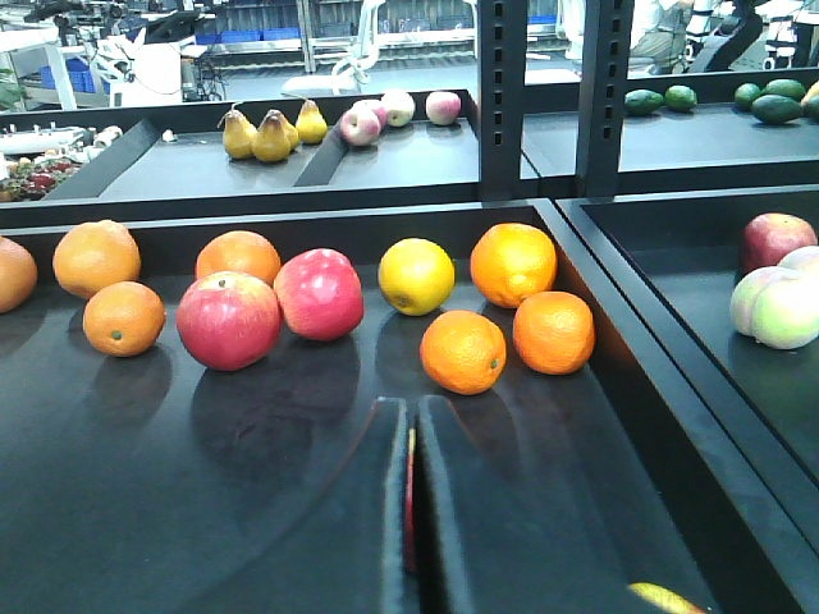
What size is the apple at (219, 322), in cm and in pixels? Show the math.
Physical span ~ 9.3 cm
Edges: (181, 336), (278, 303)
Span in the image = sqrt((278 - 181)**2 + (336 - 303)**2) = 102 px
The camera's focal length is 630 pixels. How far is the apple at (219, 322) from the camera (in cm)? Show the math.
Depth = focal length * physical span / span in the image = 630 * 9.3 / 102 = 57.4 cm
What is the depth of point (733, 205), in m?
0.76
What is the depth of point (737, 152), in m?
1.10
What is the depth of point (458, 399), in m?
0.57
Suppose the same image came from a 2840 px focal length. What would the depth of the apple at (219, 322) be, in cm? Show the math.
Depth = focal length * physical span / span in the image = 2840 * 9.3 / 102 = 258.9 cm
